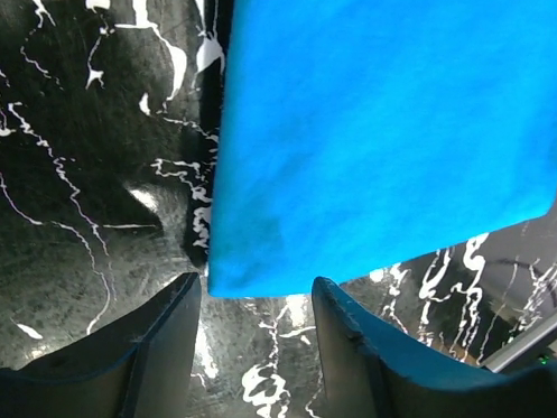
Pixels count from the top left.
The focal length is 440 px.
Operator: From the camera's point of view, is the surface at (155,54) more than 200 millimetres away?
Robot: nope
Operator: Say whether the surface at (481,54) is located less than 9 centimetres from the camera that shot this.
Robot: nope
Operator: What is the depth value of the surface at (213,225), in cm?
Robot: 15.4
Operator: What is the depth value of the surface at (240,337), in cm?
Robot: 20.5
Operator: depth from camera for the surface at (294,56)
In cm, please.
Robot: 13.7
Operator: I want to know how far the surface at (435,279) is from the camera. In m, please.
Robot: 0.286
